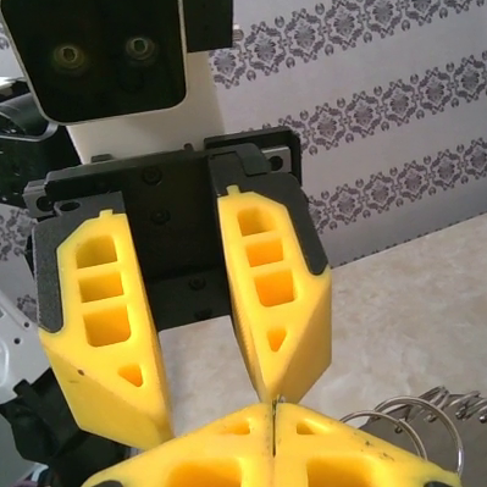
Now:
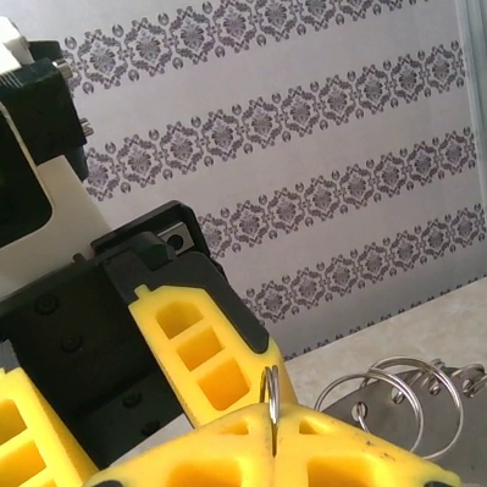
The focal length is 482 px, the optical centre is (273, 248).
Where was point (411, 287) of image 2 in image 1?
[451, 207]
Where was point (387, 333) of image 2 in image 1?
[422, 249]
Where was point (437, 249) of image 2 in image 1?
[480, 169]
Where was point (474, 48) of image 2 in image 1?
out of view
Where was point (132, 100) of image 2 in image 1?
hidden
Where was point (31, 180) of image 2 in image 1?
moved
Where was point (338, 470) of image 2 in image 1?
on the gripper
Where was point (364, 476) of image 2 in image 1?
on the gripper
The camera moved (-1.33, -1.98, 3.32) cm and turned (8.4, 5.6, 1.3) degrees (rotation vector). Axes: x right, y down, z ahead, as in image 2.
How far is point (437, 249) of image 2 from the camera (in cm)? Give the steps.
In image 1: (480, 169)
Lens distortion: small
Corrected for the turn = (480, 169) rotated by (-8.4, -5.6, -1.3) degrees = (423, 238)
Disparity in x = 423 - 437 = -14 px
Pixels from centre = 423 - 273 = 150 px
Depth = (focal length * move right - pixels from centre * move ahead) / disparity = (482 * (-1.33) - 150 * 3.32) / (-14) = (-641.06 - 498) / (-14) = -1139.06 / (-14) = 81.4 cm
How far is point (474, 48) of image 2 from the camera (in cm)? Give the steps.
In image 1: out of view, so can't triangulate
Estimated depth ≈ 73.5 cm
